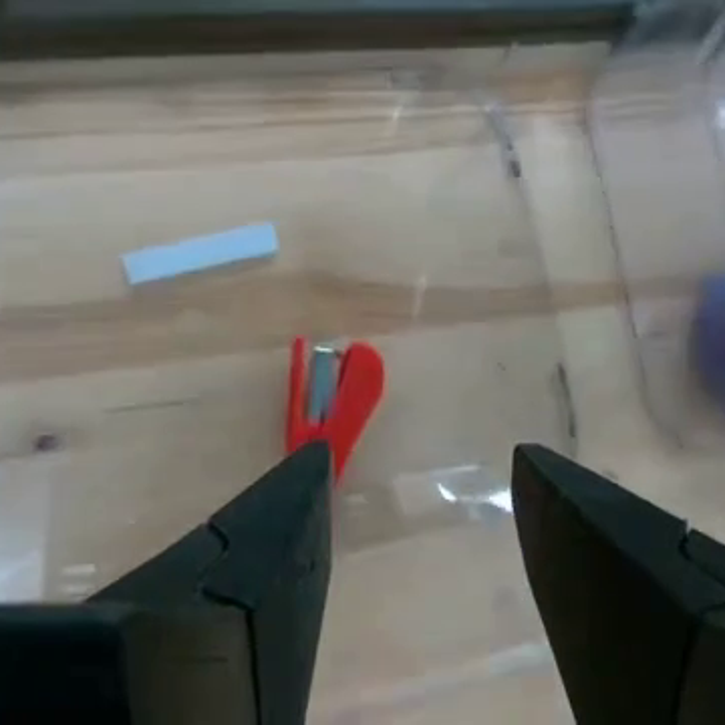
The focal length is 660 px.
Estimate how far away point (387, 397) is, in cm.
20.2
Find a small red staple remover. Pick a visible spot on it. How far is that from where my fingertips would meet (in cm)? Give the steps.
Where the fingertips would meet: at (426, 482), depth ≈ 11.0 cm
Small red staple remover: at (335, 379), depth ≈ 19.7 cm
Ahead = object depth - fingertip depth = 19.7 - 11.0 = 8.7 cm
Right of the fingertips ≈ -1.9 cm
Down from the fingertips ≈ -1.6 cm
Total distance = sqrt(ahead^2 + right^2 + down^2) = sqrt(8.7^2 + (-1.9)^2 + (-1.6)^2) = 9.0 cm
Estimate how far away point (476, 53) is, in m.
0.227
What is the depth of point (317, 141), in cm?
20.9
